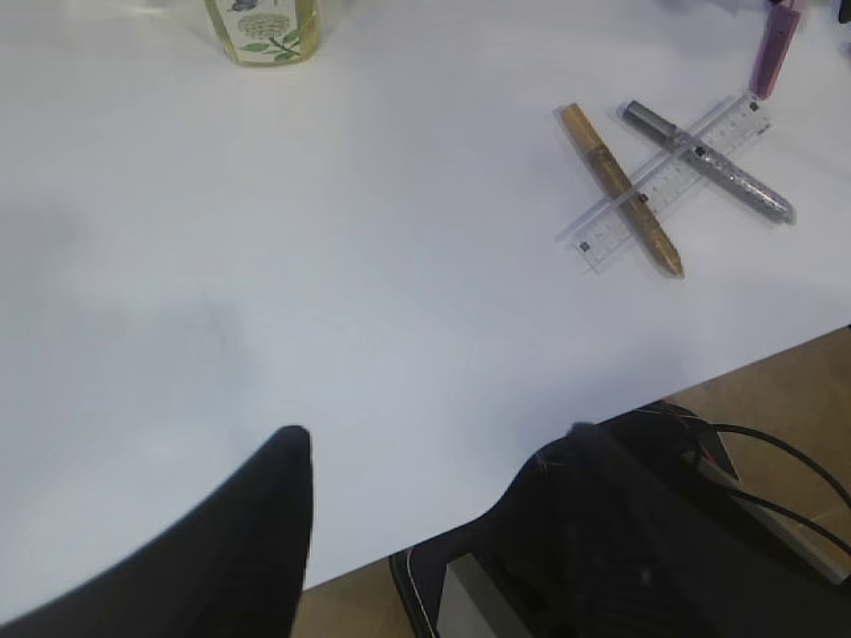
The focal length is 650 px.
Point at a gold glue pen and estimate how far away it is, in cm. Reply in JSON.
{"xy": [595, 152], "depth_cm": 41.5}
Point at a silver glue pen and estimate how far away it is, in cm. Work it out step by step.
Position in the image: (698, 156)
Edges: (627, 106), (794, 220)
Apparent span = √((794 - 627)² + (220 - 106)²) = 202 px
Real span ≈ 12.9 cm
Depth = focal length · real span / apparent span = 650 · 12.9 / 202 = 41.5 cm
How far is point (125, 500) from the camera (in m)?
0.362
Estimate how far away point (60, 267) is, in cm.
37.9
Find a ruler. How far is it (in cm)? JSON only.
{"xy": [601, 233], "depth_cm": 41.4}
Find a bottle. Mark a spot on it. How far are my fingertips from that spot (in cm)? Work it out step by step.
Where the fingertips would meet: at (438, 469), depth ≈ 12.0 cm
Bottle: at (261, 32), depth ≈ 36.8 cm
Ahead = object depth - fingertip depth = 36.8 - 12.0 = 24.8 cm
Right of the fingertips ≈ -9.4 cm
Down from the fingertips ≈ -18.0 cm
Straight-line distance = √(ahead² + right² + down²) = √(24.8² + (-9.4)² + (-18.0)²) = 32.1 cm
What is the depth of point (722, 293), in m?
0.416
